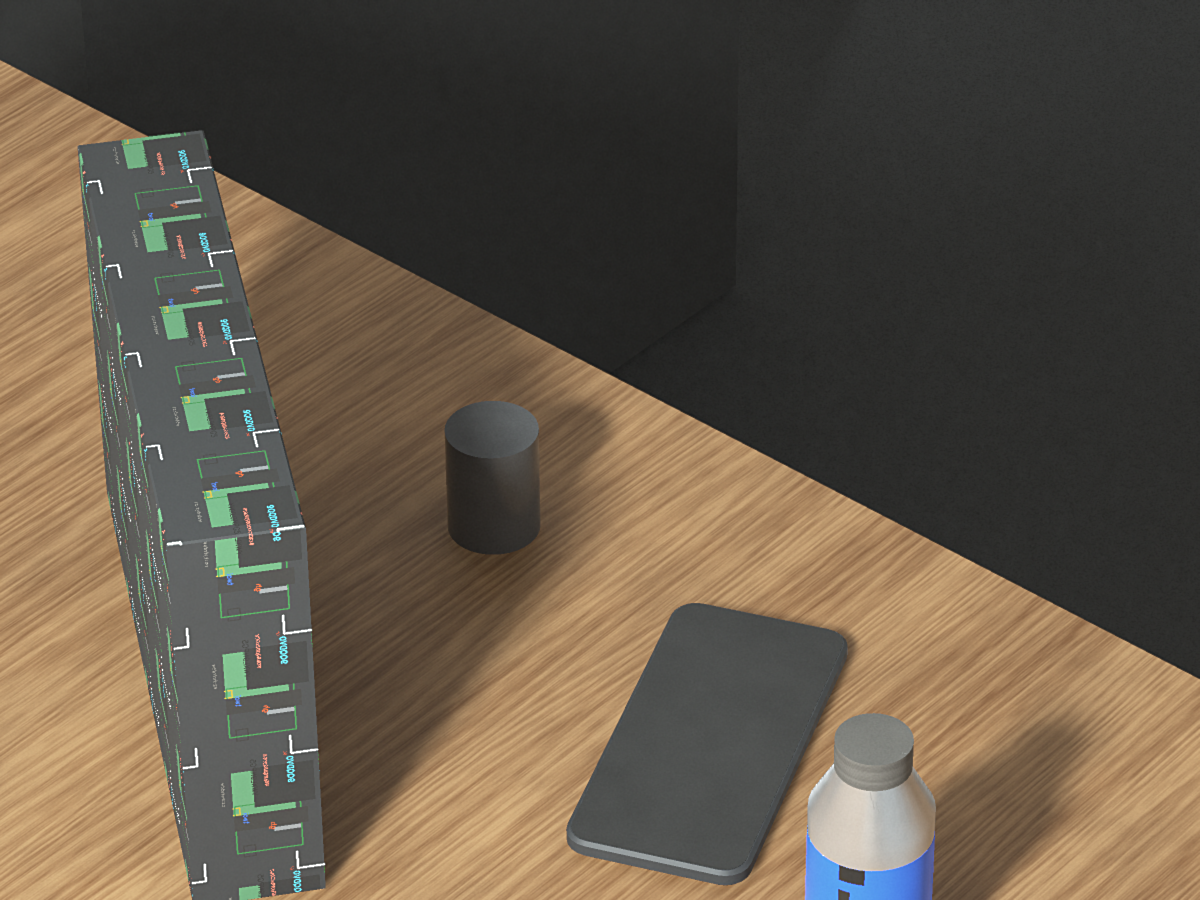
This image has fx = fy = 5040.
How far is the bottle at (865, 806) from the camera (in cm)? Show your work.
Actual size ~ 4.8 cm
Endpoints: (808, 805), (935, 808)
Size in the image = sqrt((935 - 808)**2 + (808 - 805)**2) = 127 px
Distance from the camera = focal length * actual size / size in the image = 5040 * 4.8 / 127 = 190.5 cm
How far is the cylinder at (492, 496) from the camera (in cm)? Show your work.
Actual size ~ 6.6 cm
Endpoints: (490, 401), (494, 554)
Size in the image = sqrt((494 - 490)**2 + (554 - 401)**2) = 153 px
Distance from the camera = focal length * actual size / size in the image = 5040 * 6.6 / 153 = 217.4 cm
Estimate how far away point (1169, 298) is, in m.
3.89
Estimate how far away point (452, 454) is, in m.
2.15
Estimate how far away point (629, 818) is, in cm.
202.3
